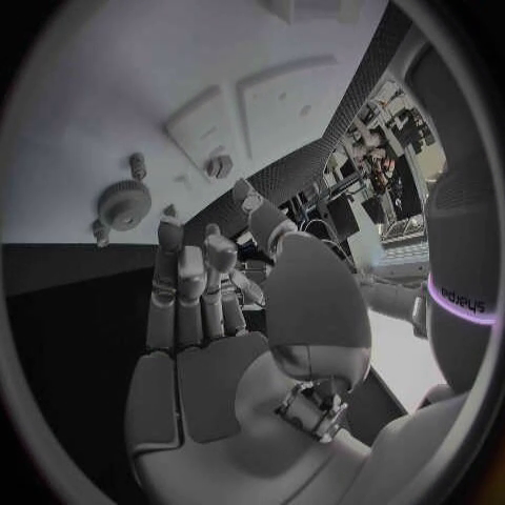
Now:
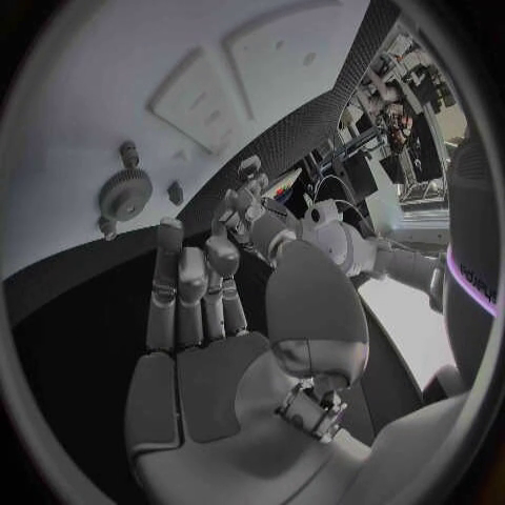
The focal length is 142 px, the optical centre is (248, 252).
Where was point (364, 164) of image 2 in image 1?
[347, 206]
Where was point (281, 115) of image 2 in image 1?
[275, 157]
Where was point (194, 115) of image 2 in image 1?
[201, 145]
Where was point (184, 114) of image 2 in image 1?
[194, 142]
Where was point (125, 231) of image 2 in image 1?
[118, 242]
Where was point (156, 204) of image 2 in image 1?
[151, 222]
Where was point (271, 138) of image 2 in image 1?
[264, 177]
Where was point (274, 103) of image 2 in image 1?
[270, 146]
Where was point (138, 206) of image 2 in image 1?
[135, 220]
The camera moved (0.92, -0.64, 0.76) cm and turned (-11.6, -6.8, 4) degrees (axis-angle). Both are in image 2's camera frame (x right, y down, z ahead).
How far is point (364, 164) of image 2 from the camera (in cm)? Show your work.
Same point in image 1: (347, 206)
Lens distortion: too large to triangulate
Estimated depth ≈ 82.9 cm
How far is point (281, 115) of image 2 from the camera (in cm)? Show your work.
Same point in image 1: (275, 157)
Lens distortion: too large to triangulate
Estimated depth ≈ 17.5 cm
